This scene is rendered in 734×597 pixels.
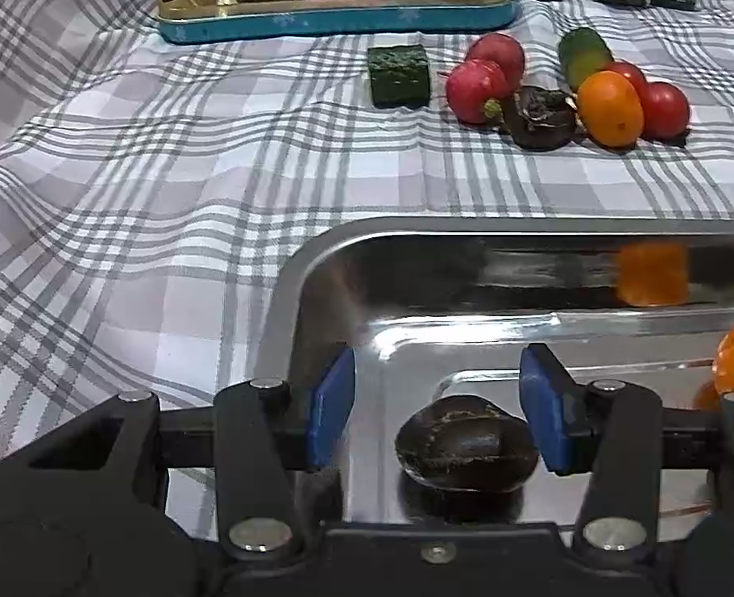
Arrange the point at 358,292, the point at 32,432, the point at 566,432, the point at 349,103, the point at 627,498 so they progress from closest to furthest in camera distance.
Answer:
1. the point at 627,498
2. the point at 566,432
3. the point at 32,432
4. the point at 358,292
5. the point at 349,103

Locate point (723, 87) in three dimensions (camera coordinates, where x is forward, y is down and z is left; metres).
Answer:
(0.368, -0.152, -0.264)

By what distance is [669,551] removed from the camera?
0.06m

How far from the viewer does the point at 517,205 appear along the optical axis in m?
0.27

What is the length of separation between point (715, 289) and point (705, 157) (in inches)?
4.01

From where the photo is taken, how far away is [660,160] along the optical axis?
0.997ft

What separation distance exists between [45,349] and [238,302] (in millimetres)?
86

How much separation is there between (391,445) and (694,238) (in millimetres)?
158

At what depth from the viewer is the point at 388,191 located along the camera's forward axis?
0.29m

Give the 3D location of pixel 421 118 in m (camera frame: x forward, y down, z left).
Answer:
(0.337, -0.104, -0.031)

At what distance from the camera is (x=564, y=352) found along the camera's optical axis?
23.9cm

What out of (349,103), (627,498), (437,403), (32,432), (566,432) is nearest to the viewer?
(627,498)

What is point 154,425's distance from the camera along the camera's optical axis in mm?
93

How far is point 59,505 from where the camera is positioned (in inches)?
2.60

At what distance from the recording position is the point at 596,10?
0.48m

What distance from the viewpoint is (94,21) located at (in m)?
0.42

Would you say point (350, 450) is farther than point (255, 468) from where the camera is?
Yes

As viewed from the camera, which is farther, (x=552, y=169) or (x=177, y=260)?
(x=552, y=169)

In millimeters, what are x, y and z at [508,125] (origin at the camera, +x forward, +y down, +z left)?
(313, -94, -77)

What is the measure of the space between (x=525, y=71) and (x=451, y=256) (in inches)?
6.99

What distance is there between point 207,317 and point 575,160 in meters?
0.21

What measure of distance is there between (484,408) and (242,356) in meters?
0.09

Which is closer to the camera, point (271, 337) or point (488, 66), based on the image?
point (271, 337)
